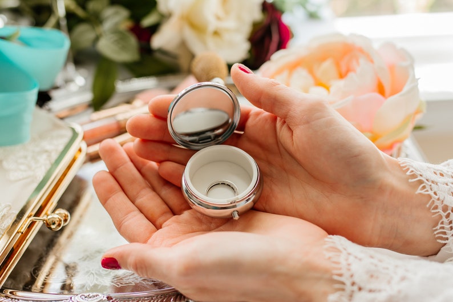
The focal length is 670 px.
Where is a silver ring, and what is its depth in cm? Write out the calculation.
Position in the image: (223, 183)
Endpoints: (208, 186), (237, 186)
Apparent size = 237 - 208 = 29 px
Physical size: about 1.7 cm
Depth = focal length * physical size / apparent size = 670 * 1.7 / 29 = 39.3 cm
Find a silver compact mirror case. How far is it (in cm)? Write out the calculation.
Position in the image: (214, 160)
Endpoints: (195, 84), (231, 217)
Apparent size = sqrt((231 - 195)^2 + (217 - 84)^2) = 138 px
Physical size: about 8.1 cm
Depth = focal length * physical size / apparent size = 670 * 8.1 / 138 = 39.3 cm
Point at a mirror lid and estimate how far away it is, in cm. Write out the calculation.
Position in the image: (203, 115)
Endpoints: (170, 133), (236, 97)
Apparent size = sqrt((236 - 170)^2 + (133 - 97)^2) = 75 px
Physical size: about 4.5 cm
Depth = focal length * physical size / apparent size = 670 * 4.5 / 75 = 40.2 cm
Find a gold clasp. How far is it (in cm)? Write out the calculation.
Position in the image: (54, 219)
Endpoints: (30, 221), (70, 217)
Apparent size = sqrt((70 - 30)^2 + (221 - 217)^2) = 40 px
Physical size: about 2.2 cm
Depth = focal length * physical size / apparent size = 670 * 2.2 / 40 = 36.9 cm
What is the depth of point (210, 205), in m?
0.366
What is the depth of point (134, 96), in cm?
49.0
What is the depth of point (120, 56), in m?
0.491
